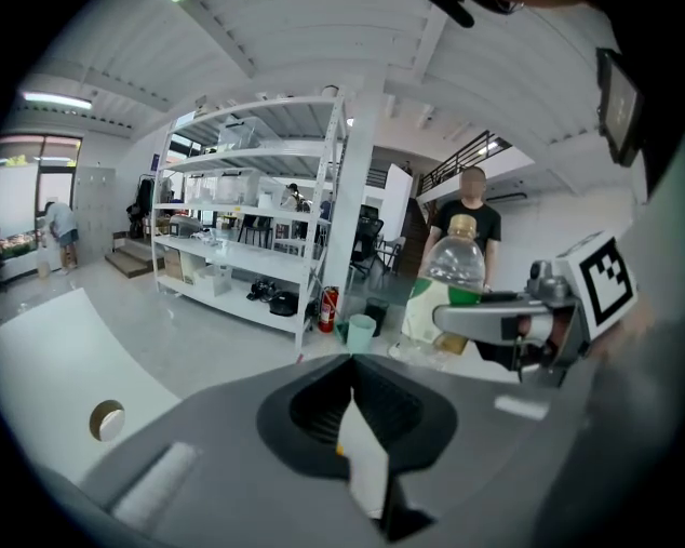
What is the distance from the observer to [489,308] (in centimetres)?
10.3

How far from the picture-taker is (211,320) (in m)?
1.259

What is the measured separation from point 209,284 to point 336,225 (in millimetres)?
1289

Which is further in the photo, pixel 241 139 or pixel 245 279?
pixel 245 279

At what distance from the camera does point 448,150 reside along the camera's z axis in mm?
5617

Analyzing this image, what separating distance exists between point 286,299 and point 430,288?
4.328 ft

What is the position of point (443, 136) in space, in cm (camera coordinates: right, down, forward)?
(460.0, -634.6, 541.5)

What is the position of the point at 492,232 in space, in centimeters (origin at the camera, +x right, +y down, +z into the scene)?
(105.2, -29.1, 88.6)

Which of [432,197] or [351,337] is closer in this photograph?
[351,337]

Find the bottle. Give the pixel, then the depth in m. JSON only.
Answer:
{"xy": [452, 279], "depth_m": 0.138}

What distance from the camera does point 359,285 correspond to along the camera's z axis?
209.0 centimetres

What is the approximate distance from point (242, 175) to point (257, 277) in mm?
1038

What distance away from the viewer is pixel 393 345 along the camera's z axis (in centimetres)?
148.8

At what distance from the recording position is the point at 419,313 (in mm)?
154

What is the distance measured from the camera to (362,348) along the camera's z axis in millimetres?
1298

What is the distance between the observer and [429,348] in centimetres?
14.2

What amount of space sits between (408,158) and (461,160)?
357.4 centimetres

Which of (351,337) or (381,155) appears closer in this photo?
(351,337)
